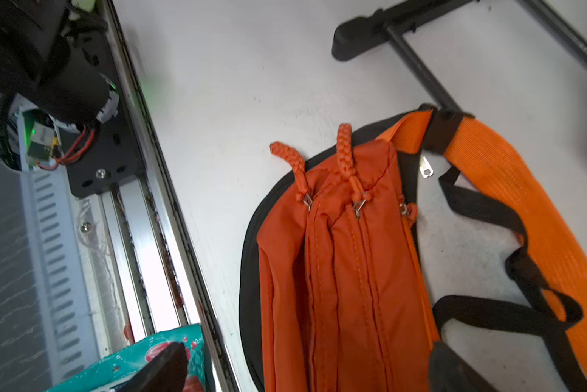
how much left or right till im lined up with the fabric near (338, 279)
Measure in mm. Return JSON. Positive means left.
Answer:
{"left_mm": -25}
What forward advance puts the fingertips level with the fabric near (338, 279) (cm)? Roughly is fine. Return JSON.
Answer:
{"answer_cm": 10}
